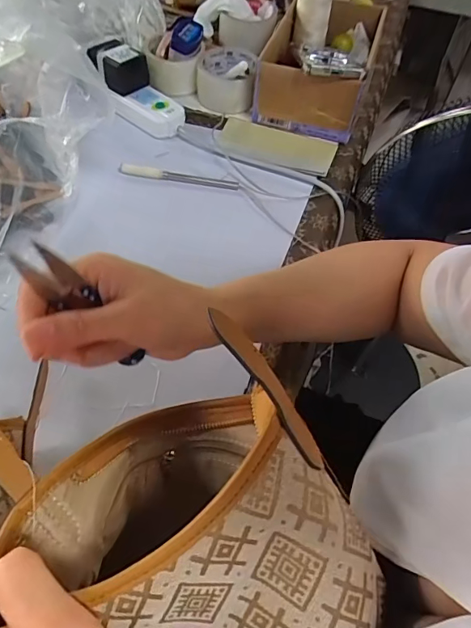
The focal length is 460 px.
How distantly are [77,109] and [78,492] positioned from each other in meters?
0.358

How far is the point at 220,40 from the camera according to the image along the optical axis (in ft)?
2.423

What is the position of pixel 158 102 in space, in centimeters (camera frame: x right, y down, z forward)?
(-10.2, -28.0, 59.0)

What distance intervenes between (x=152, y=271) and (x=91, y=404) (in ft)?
0.560

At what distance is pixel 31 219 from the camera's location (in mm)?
493

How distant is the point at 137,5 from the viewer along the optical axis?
0.639m

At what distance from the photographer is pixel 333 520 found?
8.84 inches

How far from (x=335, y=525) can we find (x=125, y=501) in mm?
147

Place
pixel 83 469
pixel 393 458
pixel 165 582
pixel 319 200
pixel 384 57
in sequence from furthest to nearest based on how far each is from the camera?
pixel 384 57 → pixel 319 200 → pixel 393 458 → pixel 83 469 → pixel 165 582

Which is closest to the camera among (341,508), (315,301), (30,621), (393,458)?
(30,621)

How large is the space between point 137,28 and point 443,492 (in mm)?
687

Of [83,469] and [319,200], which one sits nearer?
[83,469]

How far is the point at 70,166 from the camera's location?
1.646ft

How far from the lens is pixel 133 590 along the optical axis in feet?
0.663

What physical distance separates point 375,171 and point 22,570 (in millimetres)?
558

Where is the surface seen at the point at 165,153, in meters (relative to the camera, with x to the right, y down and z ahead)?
(-0.090, -0.205, 0.574)

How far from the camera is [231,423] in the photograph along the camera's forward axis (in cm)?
29.5

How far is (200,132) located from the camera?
60.8cm

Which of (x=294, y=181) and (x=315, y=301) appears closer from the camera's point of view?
(x=315, y=301)

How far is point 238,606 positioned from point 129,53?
0.617m

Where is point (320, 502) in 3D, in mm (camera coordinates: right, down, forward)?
(40, 89, 221)

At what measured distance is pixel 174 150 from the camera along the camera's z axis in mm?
581

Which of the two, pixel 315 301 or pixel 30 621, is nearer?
pixel 30 621
